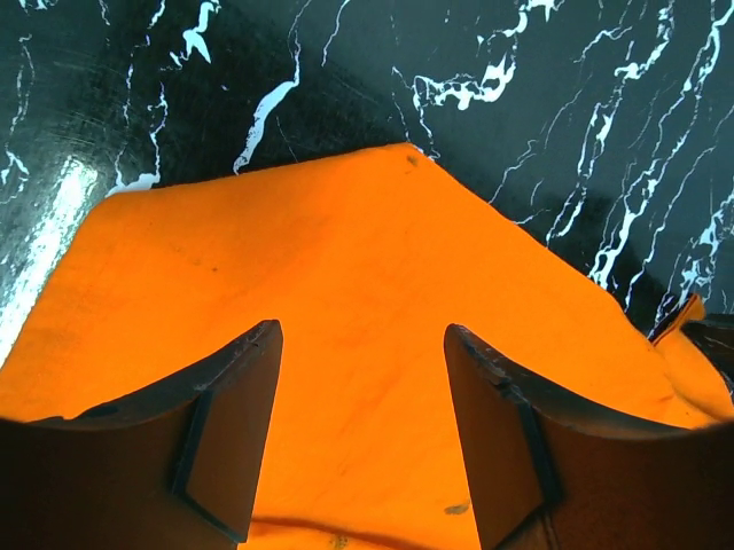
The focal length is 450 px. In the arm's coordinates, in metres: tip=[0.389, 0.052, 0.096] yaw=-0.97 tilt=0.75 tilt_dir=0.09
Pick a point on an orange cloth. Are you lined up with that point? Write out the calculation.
Orange cloth: pixel (362, 249)
Where the gripper would land, going straight down: (295, 282)
Gap right in the image ≈ 0.036 m
Gap up in the image ≈ 0.015 m
Image right, in the arm's axes = (cos(yaw), sin(yaw)) = (cos(-0.97), sin(-0.97)) = (0.565, -0.825)
Image up, in the arm's axes = (-sin(yaw), cos(yaw)) = (0.825, 0.565)
Move = gap right × image right + gap up × image up = 0.036 × (0.565, -0.825) + 0.015 × (0.825, 0.565) = (0.033, -0.021) m
Goal = tip + move = (0.389, 0.052) + (0.033, -0.021) = (0.422, 0.031) m
Distance to move = √(0.033² + (-0.021)²) = 0.039 m
Lined up (within 0.02 m)? 0.039 ≥ 0.02, so no
